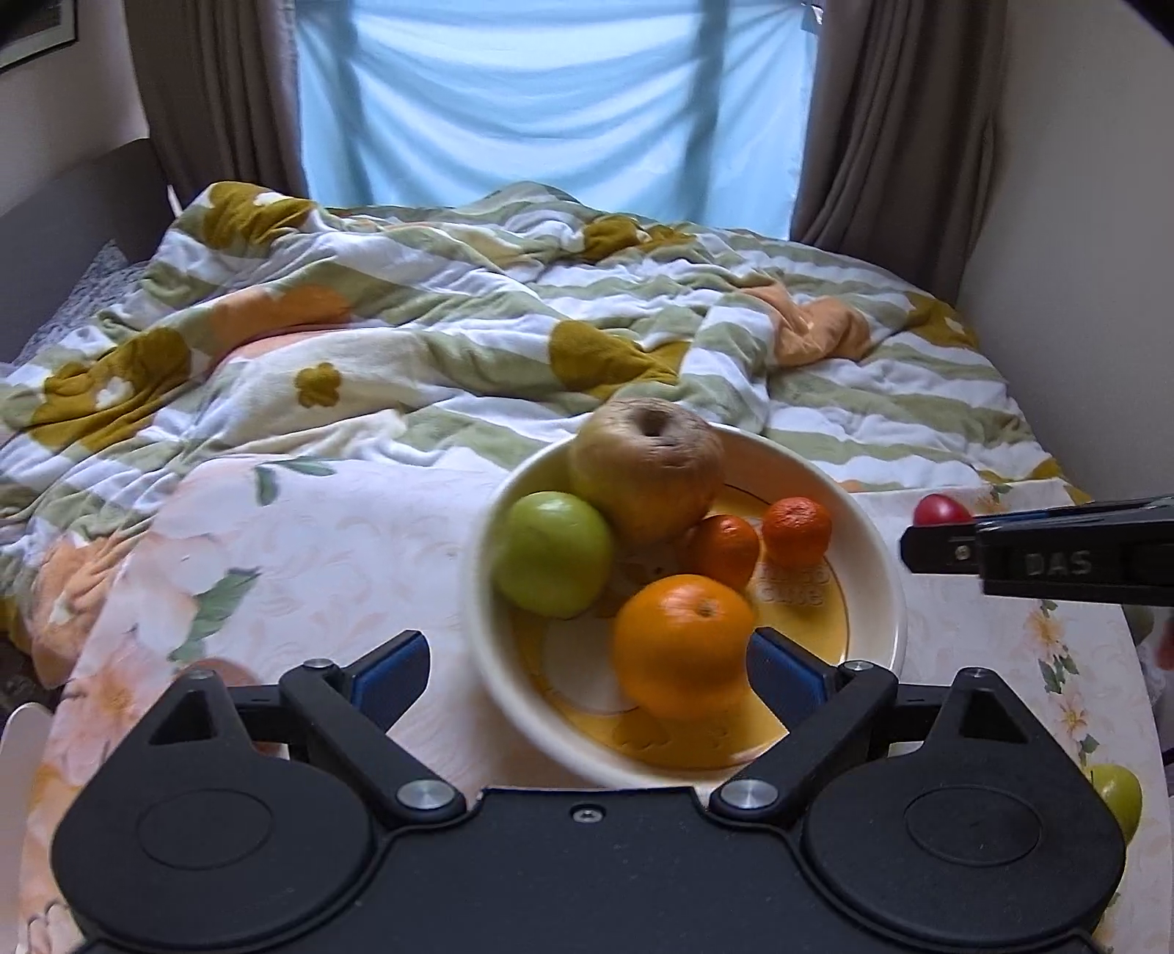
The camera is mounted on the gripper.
> Going from the large orange at (683, 646) to the cream bowl at (885, 588), what are the camera-frame left/right, up/down and forward/back distances? Answer in centimeters. Positive means right and up and forward.
[+10.5, +1.2, +4.1]
> For a robot that picked up the green apple at (551, 555), which way would it carry it to reach the cream bowl at (885, 588), left or right in the frame?
right
> is the wrinkled brown apple at (646, 463) less than 3cm across
No.
> is the green apple at (551, 555) more than 2cm across
Yes.
> The red fruit at (943, 508) is where the wrinkled brown apple at (646, 463) has to end up. Which way does it move, left or right?
right
> To land on the wrinkled brown apple at (646, 463), should the large orange at (683, 646) move up or down on screen?
up
